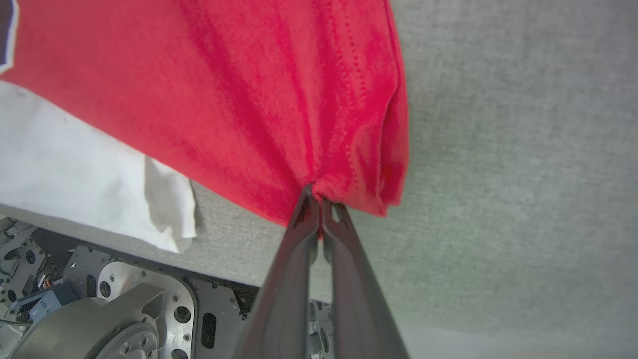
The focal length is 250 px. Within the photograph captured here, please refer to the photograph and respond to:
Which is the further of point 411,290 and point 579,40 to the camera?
point 411,290

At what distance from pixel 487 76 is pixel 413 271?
0.265 ft

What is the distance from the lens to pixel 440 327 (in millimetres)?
107

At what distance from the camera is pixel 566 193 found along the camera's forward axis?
8.6 centimetres

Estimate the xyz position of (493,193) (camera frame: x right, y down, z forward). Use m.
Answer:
(0.067, 0.007, 0.091)

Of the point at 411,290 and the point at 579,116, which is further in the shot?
the point at 411,290

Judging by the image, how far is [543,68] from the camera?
0.259 ft

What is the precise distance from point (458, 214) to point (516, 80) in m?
0.052

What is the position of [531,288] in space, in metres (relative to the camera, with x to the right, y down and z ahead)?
(0.088, 0.047, 0.096)

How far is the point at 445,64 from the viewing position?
83 mm

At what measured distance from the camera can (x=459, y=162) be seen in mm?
90

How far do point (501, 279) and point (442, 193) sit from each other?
0.150 ft

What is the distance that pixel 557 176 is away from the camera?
0.280 feet

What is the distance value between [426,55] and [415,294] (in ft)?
0.320

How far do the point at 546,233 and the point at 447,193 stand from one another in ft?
0.137

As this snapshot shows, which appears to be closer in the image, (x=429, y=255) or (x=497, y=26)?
(x=497, y=26)

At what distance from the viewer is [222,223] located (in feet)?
0.403

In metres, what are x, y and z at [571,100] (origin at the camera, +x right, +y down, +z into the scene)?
(0.088, -0.026, 0.079)

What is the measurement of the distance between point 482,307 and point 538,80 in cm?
9.2

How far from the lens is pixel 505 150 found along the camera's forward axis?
3.40 inches

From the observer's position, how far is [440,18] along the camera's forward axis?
0.263 ft
